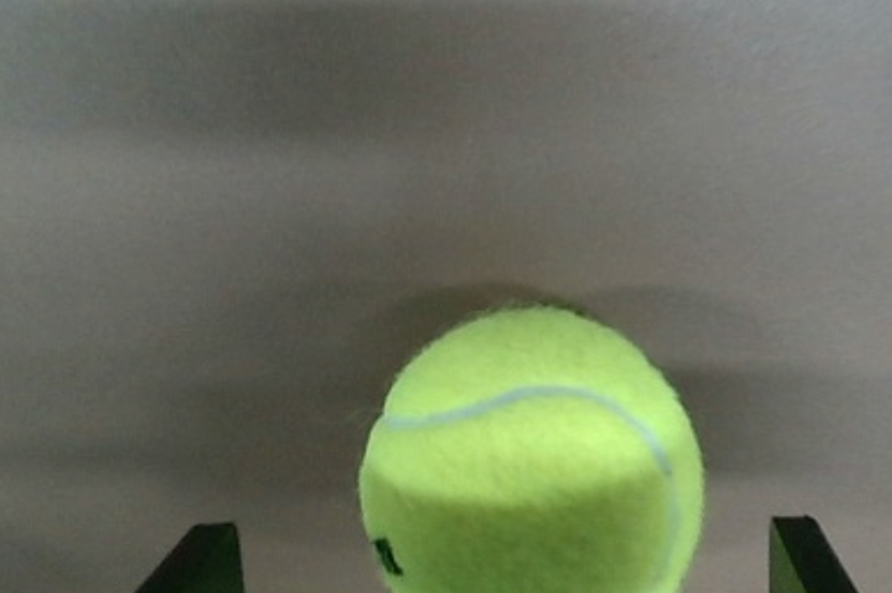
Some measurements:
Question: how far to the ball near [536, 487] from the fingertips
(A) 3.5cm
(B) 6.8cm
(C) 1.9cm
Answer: (C) 1.9cm

